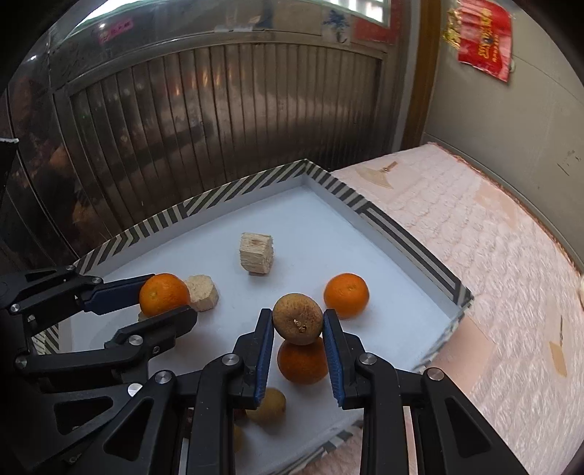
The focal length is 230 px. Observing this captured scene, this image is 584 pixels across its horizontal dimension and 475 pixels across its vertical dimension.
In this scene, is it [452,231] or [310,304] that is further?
[452,231]

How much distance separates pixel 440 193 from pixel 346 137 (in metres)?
0.280

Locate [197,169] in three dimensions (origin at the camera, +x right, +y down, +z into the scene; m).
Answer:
(-0.151, -0.142, 0.312)

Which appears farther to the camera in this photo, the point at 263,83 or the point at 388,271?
the point at 263,83

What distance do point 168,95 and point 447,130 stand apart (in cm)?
72.2

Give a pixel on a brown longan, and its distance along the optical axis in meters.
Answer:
(297, 318), 0.107 meters

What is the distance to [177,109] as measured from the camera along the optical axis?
22.8cm

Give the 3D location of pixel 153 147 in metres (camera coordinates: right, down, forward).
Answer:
(-0.195, -0.158, 0.242)

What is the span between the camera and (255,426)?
11.0cm

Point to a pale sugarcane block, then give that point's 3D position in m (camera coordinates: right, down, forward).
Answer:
(256, 252), at (-0.027, -0.005, 0.163)

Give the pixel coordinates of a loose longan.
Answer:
(266, 405)

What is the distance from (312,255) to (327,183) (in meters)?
0.085

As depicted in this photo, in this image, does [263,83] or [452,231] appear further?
[263,83]

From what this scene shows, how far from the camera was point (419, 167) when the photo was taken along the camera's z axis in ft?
1.092

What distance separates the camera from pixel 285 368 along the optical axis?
0.373ft

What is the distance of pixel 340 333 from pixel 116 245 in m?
0.212

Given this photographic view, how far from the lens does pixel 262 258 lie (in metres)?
0.165

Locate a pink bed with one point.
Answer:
(492,255)

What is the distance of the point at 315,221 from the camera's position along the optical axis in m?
0.224

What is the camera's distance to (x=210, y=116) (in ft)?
0.876

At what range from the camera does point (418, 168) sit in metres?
0.331
